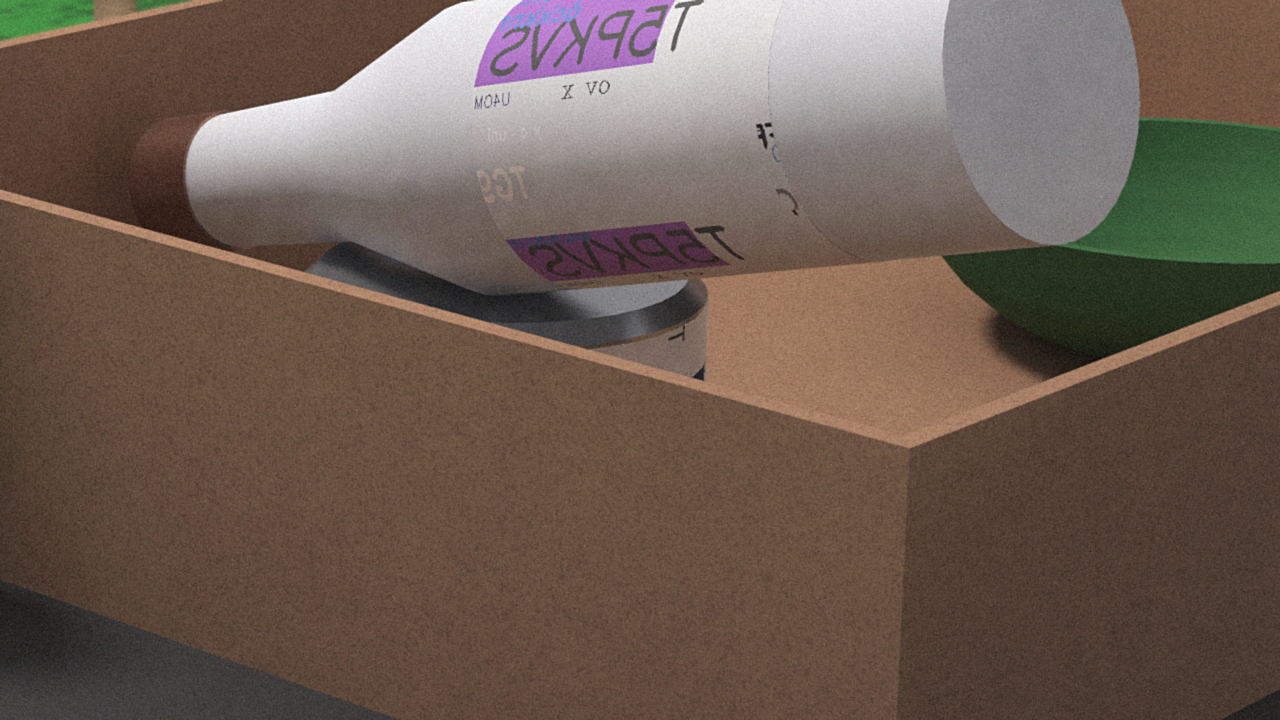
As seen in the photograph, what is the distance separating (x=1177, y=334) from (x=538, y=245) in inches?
6.02

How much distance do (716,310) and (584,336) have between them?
136mm

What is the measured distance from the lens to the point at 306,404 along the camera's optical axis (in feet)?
2.48

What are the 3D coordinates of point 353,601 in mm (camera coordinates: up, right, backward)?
(-42, -50, -759)

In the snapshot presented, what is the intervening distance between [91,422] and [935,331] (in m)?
0.25

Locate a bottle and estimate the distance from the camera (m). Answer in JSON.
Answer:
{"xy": [676, 141], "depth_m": 0.802}

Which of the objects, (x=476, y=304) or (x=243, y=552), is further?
(x=476, y=304)

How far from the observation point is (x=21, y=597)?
0.81 metres

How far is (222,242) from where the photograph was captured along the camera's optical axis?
92.1 cm

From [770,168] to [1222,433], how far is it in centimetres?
10.0

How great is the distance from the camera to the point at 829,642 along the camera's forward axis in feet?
2.27

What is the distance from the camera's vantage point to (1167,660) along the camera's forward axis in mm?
750

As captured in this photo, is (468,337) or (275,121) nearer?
(468,337)

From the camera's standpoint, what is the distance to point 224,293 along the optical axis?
0.76 m

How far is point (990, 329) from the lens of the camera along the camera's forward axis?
0.98m

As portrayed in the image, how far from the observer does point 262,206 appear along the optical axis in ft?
2.95

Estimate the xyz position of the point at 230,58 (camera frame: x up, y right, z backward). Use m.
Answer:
(0.067, -0.091, -0.965)

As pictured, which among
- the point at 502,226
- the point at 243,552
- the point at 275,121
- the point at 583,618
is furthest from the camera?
the point at 275,121
